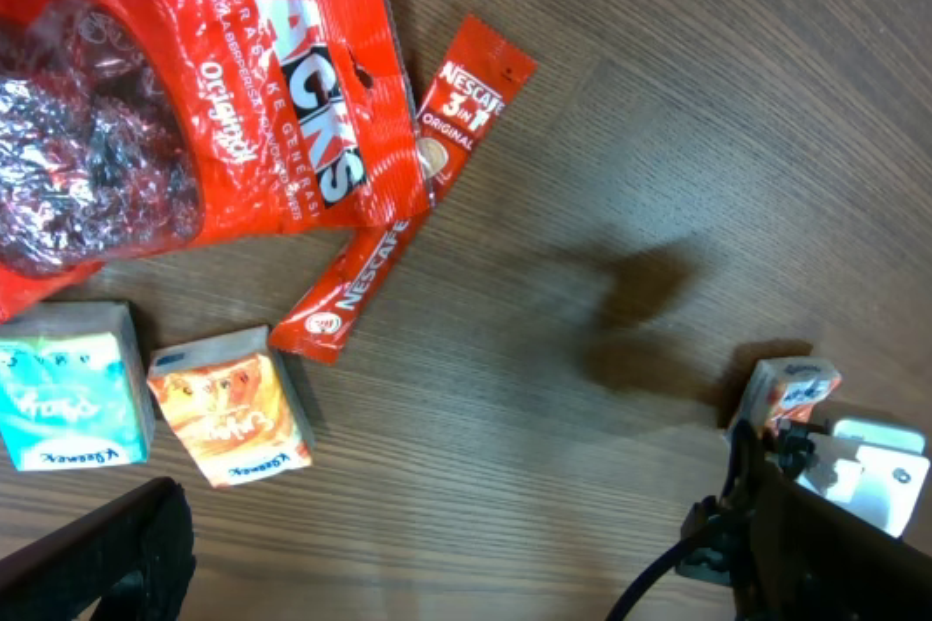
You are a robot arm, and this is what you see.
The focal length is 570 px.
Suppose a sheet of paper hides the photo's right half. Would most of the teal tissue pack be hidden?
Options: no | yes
no

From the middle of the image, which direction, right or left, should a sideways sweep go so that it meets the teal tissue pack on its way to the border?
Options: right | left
left

